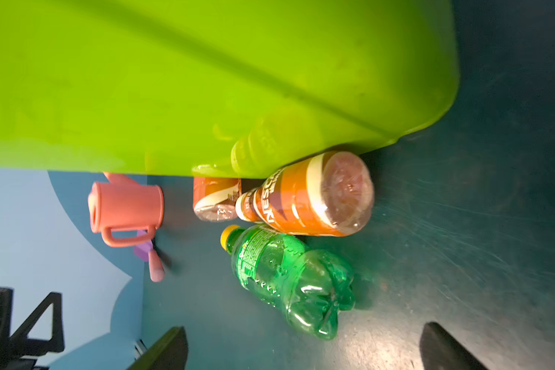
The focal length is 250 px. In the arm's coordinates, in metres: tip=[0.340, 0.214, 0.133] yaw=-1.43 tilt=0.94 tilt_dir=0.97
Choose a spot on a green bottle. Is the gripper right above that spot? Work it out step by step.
Green bottle: pixel (285, 277)
Going straight down, the gripper lands at: (413, 283)
Gap right in the image ≈ -0.074 m
Gap up in the image ≈ 0.002 m
Image right, in the arm's axes = (cos(yaw), sin(yaw)) = (cos(-1.43), sin(-1.43)) = (0.140, -0.990)
Image up, in the arm's axes = (-sin(yaw), cos(yaw)) = (0.990, 0.140)
Move = gap right × image right + gap up × image up = -0.074 × (0.140, -0.990) + 0.002 × (0.990, 0.140) = (-0.008, 0.074) m
New position = tip + move = (0.340, 0.214) + (-0.008, 0.074) = (0.332, 0.288) m
Distance to move = √((-0.008)² + 0.074²) = 0.074 m
Lined up (within 0.02 m)? 0.074 ≥ 0.02, so no
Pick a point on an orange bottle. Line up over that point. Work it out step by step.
Orange bottle: pixel (304, 199)
Going straight down, the gripper lands at: (413, 283)
Gap right in the image ≈ -0.045 m
Gap up in the image ≈ 0.056 m
Image right, in the arm's axes = (cos(yaw), sin(yaw)) = (cos(-1.43), sin(-1.43)) = (0.140, -0.990)
Image up, in the arm's axes = (-sin(yaw), cos(yaw)) = (0.990, 0.140)
Move = gap right × image right + gap up × image up = -0.045 × (0.140, -0.990) + 0.056 × (0.990, 0.140) = (0.049, 0.052) m
New position = tip + move = (0.340, 0.214) + (0.049, 0.052) = (0.389, 0.266) m
Distance to move = √(0.049² + 0.052²) = 0.071 m
Lined up already (within 0.02 m)? 0.071 ≥ 0.02, so no
